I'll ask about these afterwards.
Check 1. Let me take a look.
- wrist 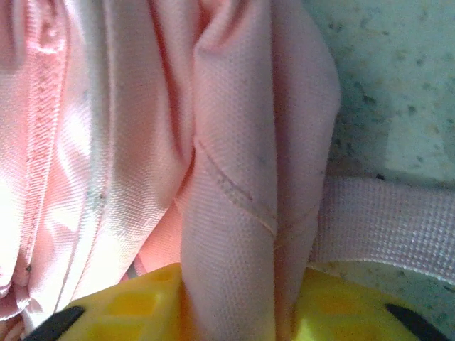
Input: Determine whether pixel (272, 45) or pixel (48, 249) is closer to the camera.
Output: pixel (272, 45)
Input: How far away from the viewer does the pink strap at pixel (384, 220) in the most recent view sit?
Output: 76 millimeters
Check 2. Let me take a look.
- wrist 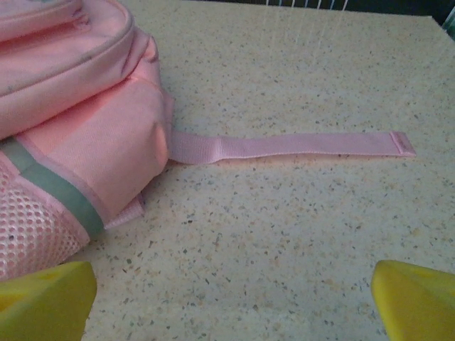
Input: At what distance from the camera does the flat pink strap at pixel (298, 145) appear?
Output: 228 millimeters
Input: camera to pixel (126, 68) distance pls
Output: 175 millimeters
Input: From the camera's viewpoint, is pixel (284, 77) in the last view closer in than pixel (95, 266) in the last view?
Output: no
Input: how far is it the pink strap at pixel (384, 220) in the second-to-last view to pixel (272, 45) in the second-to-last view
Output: 55 millimeters
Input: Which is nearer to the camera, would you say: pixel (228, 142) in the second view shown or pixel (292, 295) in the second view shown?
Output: pixel (292, 295) in the second view shown
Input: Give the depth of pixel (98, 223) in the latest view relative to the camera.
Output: 141 millimeters
